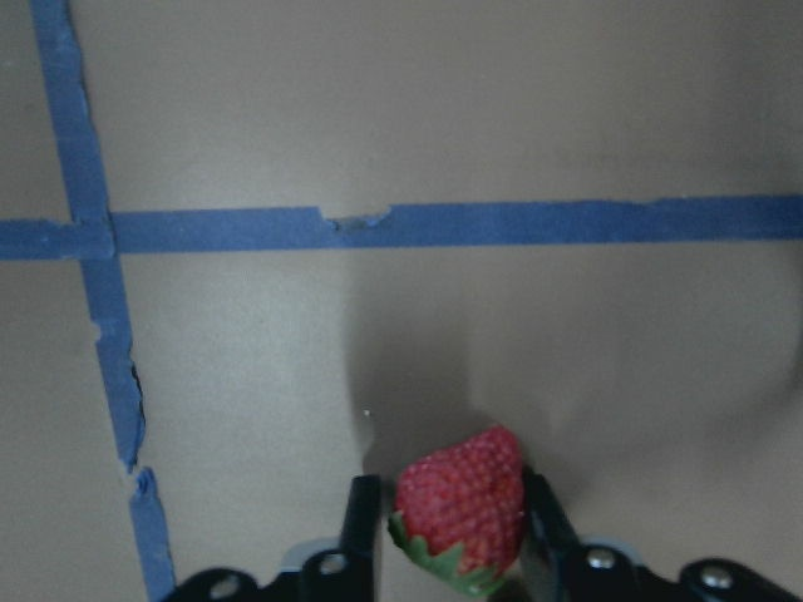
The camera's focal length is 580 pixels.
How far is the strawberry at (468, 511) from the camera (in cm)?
13.7
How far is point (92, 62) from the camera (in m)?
0.13
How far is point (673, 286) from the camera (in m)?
0.13
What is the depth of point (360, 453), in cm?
15.2
